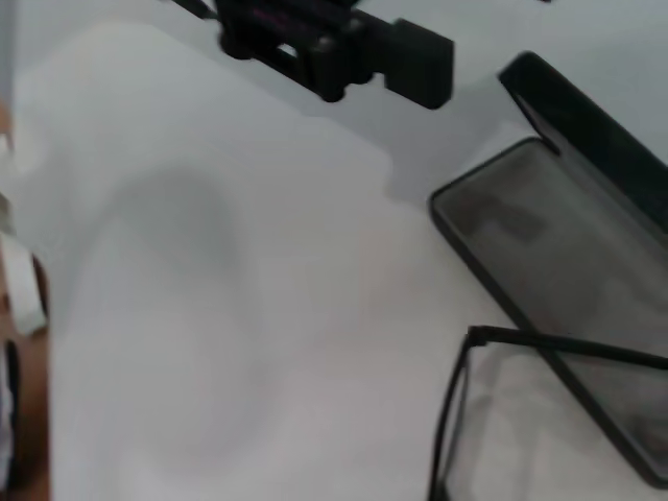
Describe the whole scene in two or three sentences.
A pair of dark-framed glasses and an open dark case with a grey interior are on a white surface, at the right side of the view. A black gripper reaches in from the top. Along the left edge, past the white surface, there is a brownish area with some blurry white and dark items.

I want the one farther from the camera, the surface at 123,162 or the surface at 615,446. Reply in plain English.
The surface at 123,162, by depth.

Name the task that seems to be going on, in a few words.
Probably putting glasses into a case, or taking them out.

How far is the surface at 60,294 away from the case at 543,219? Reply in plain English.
roughly 24.3 cm

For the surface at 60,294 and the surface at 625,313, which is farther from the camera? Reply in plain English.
Farther: the surface at 60,294

